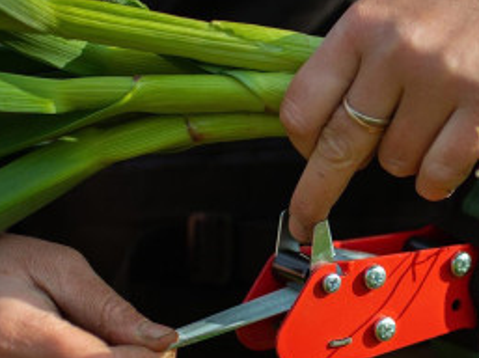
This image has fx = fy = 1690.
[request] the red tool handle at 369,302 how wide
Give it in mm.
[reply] That'd be about 46 mm.
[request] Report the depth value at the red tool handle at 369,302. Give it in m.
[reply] I'd say 0.672 m.
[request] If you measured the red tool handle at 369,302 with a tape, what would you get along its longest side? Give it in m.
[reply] 0.097 m.
